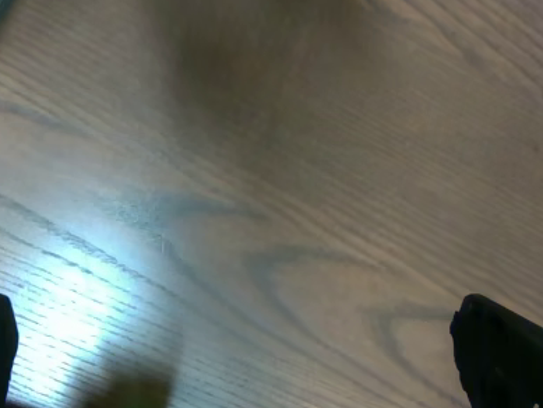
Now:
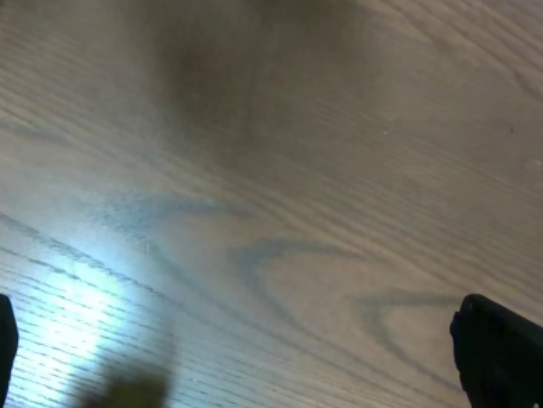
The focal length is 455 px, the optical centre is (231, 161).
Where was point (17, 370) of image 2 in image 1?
[25, 362]
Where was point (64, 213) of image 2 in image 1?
[81, 206]
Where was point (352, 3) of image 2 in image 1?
[384, 10]
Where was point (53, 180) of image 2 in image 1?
[71, 173]
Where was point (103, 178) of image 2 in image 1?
[122, 173]
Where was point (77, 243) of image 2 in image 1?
[91, 238]
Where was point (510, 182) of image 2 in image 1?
[530, 201]
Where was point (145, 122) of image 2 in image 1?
[168, 119]
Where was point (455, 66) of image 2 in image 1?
[484, 80]
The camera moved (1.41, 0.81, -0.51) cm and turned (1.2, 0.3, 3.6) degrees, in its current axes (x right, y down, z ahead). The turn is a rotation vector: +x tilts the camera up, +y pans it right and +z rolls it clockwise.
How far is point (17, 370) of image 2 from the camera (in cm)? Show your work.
In image 1: (25, 362)
Lens distortion: small
Without the rotation = (25, 362) rotated by (-1.2, -0.3, -3.6) degrees = (34, 387)
Shift in x = 34 − 17 = 17 px
Pixels from centre = 34 − 231 = -197 px
Depth = (focal length × move right − pixels from centre × move ahead) ÷ shift = (455 × 1.41 − (-197) × (-0.51)) ÷ 17 = (641.55 − 100.47) ÷ 17 = 541.08 ÷ 17 = 31.8 cm
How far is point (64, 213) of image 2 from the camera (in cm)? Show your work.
In image 1: (81, 206)
Lens distortion: small
Without the rotation = (81, 206) rotated by (-1.2, -0.3, -3.6) degrees = (81, 225)
Shift in x = 81 − 64 = 17 px
Pixels from centre = 81 − 231 = -150 px
Depth = (focal length × move right − pixels from centre × move ahead) ÷ shift = (455 × 1.41 − (-150) × (-0.51)) ÷ 17 = (641.55 − 76.5) ÷ 17 = 565.05 ÷ 17 = 33.2 cm
